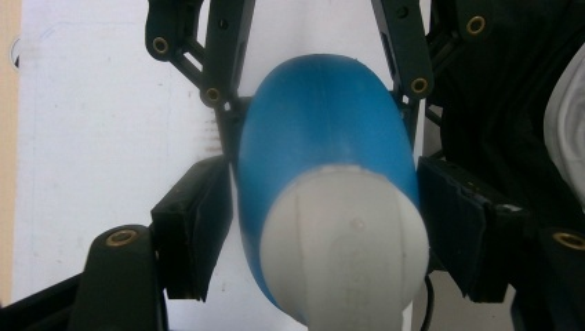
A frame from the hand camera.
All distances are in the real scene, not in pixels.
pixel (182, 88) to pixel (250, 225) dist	12.6 inches.
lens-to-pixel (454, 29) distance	3.6 inches.
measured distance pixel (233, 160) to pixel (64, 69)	15.5 inches.
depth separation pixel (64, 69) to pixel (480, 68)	2.6 inches.
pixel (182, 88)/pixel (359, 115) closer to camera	Pixel (359, 115).
